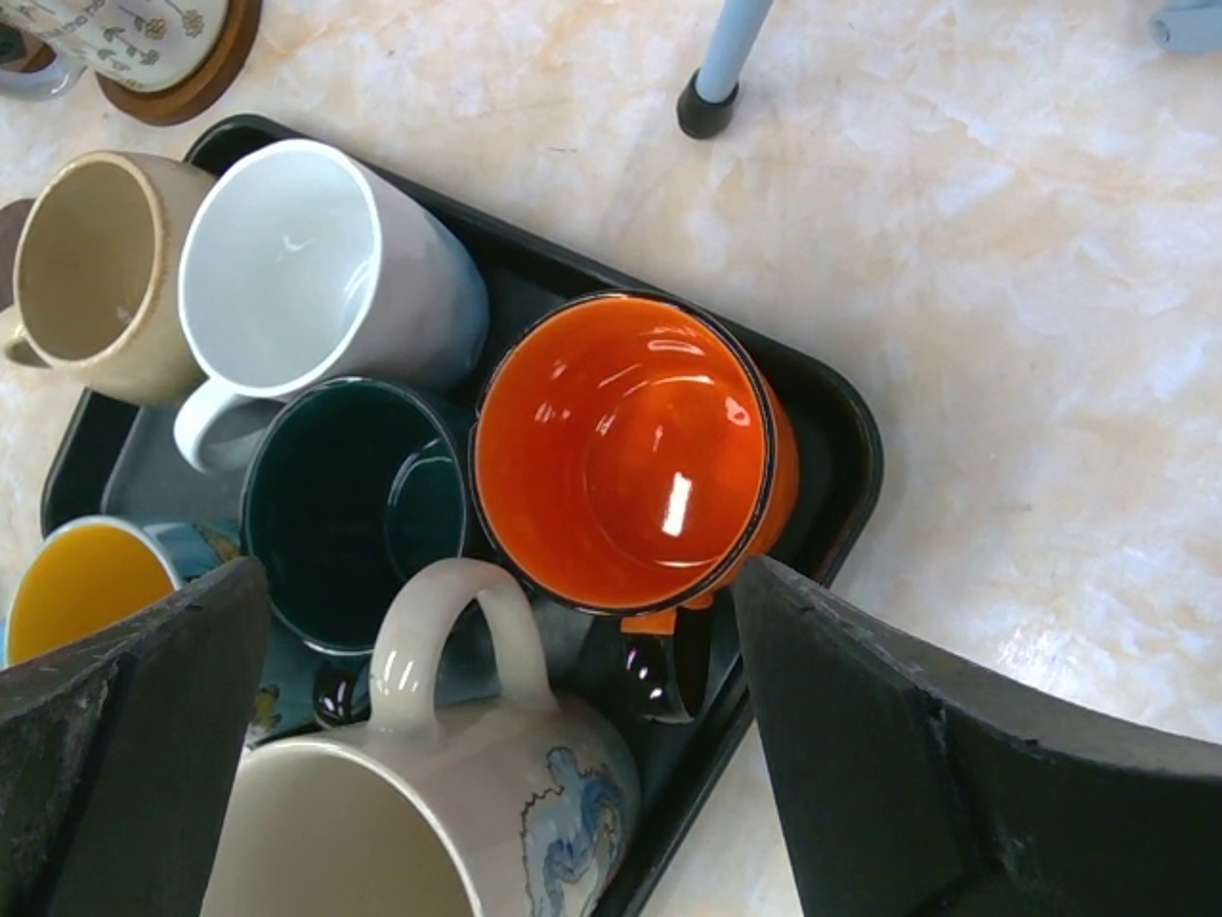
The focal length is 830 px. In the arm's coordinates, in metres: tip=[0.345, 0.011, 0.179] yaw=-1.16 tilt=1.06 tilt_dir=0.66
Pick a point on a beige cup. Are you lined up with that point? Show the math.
Beige cup: at (86, 325)
Where the gripper would land, going straight down: (679, 578)
Offset right in the image ≈ -0.228 m
Offset up in the image ≈ 0.102 m
Image right, in the arm's axes = (cos(yaw), sin(yaw)) = (cos(-1.16), sin(-1.16)) = (0.399, -0.917)
Image up, in the arm's axes = (-sin(yaw), cos(yaw)) = (0.917, 0.399)
Move = offset right × image right + offset up × image up = -0.228 × (0.399, -0.917) + 0.102 × (0.917, 0.399) = (0.003, 0.250) m
New position = tip + move = (0.345, 0.011) + (0.003, 0.250) = (0.348, 0.261) m
Length of the move = √(0.003² + 0.250²) = 0.250 m
Lined up (within 0.02 m)? 0.250 ≥ 0.02, so no
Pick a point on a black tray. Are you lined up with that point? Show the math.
Black tray: at (537, 276)
Where the gripper would land, going straight down: (679, 578)
Offset right in the image ≈ -0.055 m
Offset up in the image ≈ 0.117 m
Image right, in the arm's axes = (cos(yaw), sin(yaw)) = (cos(-1.16), sin(-1.16)) = (0.399, -0.917)
Image up, in the arm's axes = (-sin(yaw), cos(yaw)) = (0.917, 0.399)
Move = offset right × image right + offset up × image up = -0.055 × (0.399, -0.917) + 0.117 × (0.917, 0.399) = (0.085, 0.097) m
New position = tip + move = (0.345, 0.011) + (0.085, 0.097) = (0.430, 0.108) m
Length of the move = √(0.085² + 0.097²) = 0.129 m
Lined up (within 0.02 m)? 0.129 ≥ 0.02, so no
